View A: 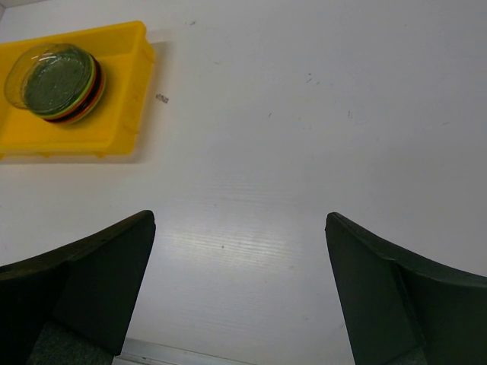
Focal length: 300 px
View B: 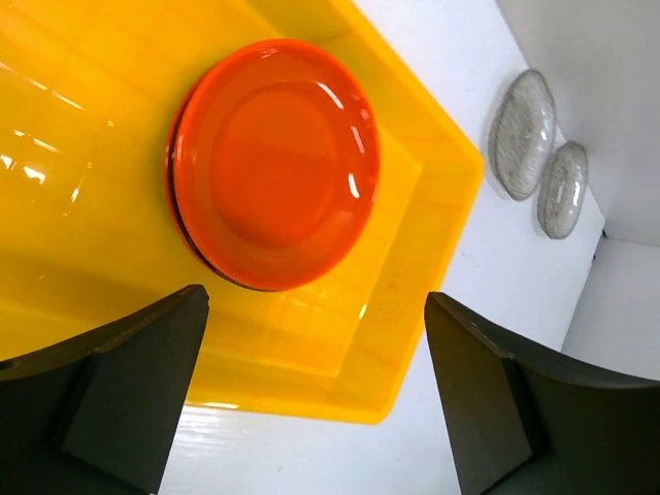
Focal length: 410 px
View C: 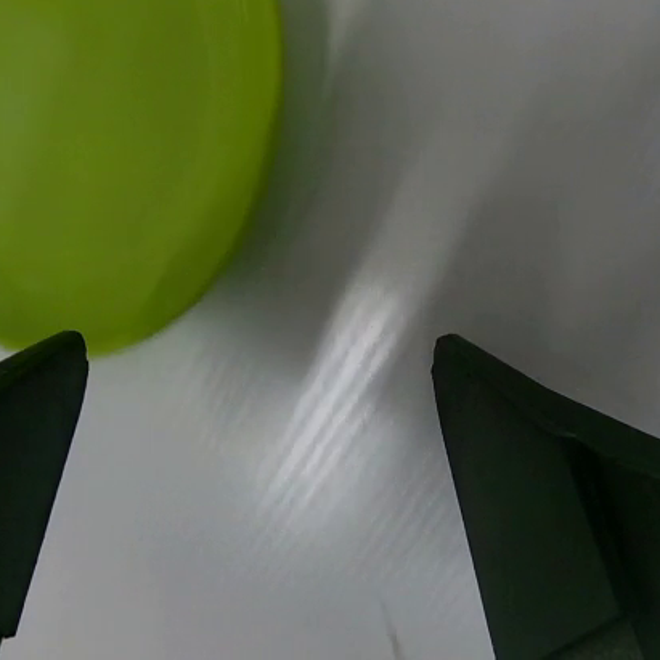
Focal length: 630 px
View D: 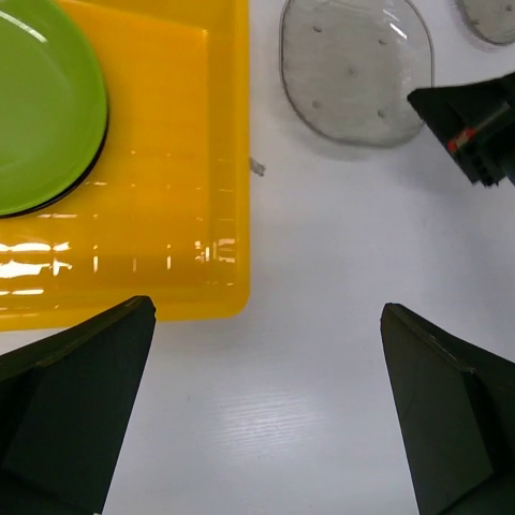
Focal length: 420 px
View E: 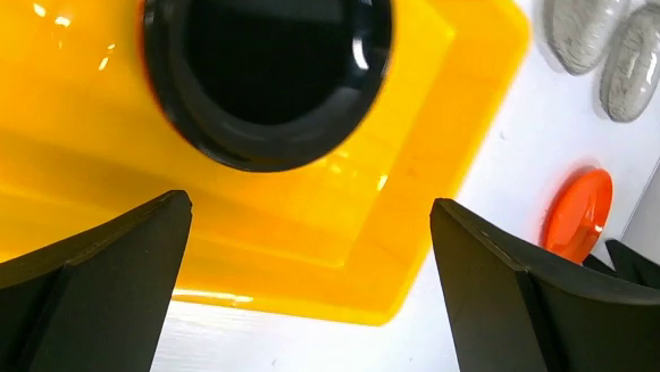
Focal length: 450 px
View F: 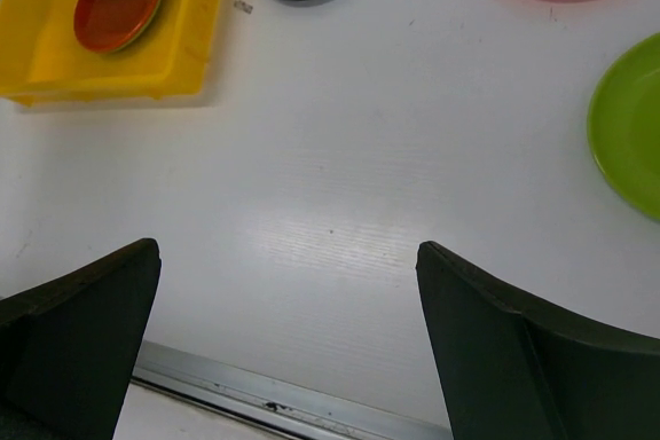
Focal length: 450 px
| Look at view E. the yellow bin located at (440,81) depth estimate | 36 centimeters |
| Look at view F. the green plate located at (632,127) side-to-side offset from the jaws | 24 centimeters to the right |
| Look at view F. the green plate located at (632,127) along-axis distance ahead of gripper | 16 centimeters |
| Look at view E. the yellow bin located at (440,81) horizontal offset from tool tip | 10 centimeters to the right |
